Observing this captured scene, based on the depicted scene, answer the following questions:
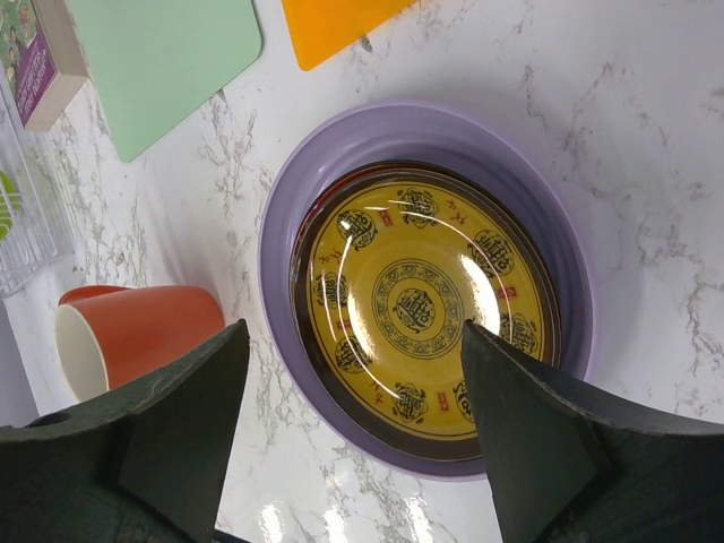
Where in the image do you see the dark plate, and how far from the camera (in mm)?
(419, 306), 232 mm

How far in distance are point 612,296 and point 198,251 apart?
0.307m

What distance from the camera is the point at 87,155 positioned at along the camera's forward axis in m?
0.457

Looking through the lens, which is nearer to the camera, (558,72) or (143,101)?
(558,72)

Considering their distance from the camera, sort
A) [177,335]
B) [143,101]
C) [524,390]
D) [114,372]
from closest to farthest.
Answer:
[524,390] → [114,372] → [177,335] → [143,101]

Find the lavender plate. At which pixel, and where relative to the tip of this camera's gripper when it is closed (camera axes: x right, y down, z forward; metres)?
[283, 249], offset (-0.047, -0.035, 0.132)

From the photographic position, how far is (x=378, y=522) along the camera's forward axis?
1.018ft

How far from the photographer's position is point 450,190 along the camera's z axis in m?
0.199

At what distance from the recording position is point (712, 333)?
17.3cm

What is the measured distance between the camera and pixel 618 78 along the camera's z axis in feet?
0.570

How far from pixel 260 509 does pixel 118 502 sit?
15.01 inches

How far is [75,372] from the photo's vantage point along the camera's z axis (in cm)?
33.3

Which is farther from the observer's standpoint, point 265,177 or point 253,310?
point 253,310

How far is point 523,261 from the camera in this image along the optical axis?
186 millimetres

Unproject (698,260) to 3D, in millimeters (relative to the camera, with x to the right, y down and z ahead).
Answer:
(132, -5, 171)

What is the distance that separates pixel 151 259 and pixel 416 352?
0.984 ft

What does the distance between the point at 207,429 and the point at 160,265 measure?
34.4 centimetres

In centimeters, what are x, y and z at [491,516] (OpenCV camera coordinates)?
(7.6, 14.1, 25.3)

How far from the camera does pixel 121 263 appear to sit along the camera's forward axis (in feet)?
1.511
